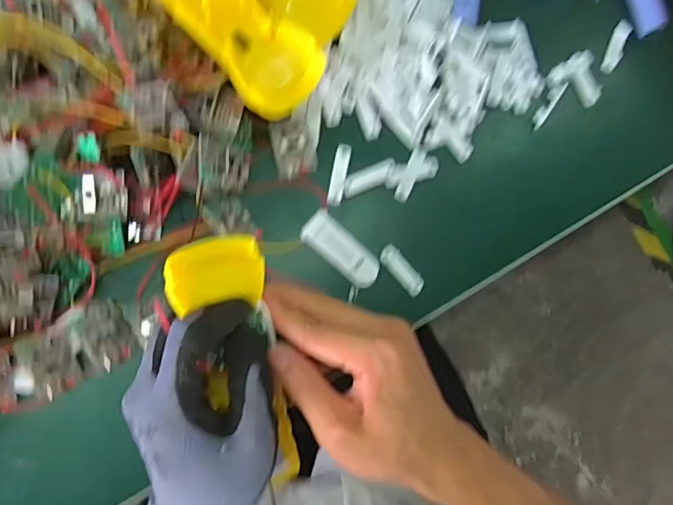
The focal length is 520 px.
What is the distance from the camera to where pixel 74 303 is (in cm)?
32.7

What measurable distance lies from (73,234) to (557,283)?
1023 mm

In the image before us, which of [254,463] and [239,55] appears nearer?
[254,463]

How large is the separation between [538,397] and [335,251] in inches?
36.46

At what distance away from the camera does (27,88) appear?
0.312 meters

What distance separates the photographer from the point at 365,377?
26.7cm

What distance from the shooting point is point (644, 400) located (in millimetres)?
1111

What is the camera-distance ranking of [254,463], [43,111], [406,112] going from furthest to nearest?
[406,112] → [43,111] → [254,463]

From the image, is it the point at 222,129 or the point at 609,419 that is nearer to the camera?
the point at 222,129

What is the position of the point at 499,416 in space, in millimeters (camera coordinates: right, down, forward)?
(356, 359, 1079)

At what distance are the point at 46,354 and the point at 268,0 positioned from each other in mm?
258

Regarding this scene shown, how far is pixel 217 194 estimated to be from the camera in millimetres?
345

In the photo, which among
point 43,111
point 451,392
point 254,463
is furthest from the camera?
point 451,392

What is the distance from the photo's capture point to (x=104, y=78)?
292 millimetres

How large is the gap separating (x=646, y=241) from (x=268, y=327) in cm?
112.3

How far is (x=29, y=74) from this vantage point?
0.314 m

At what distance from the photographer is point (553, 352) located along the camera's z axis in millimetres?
1102

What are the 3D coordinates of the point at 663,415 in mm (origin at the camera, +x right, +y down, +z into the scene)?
(745, 372, 1108)

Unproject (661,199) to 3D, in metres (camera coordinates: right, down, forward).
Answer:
(0.749, -0.119, 1.167)

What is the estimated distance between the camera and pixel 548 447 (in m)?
1.074

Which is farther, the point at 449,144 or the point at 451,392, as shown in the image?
the point at 451,392

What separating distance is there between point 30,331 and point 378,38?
11.27 inches

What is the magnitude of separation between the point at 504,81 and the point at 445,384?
32.6cm
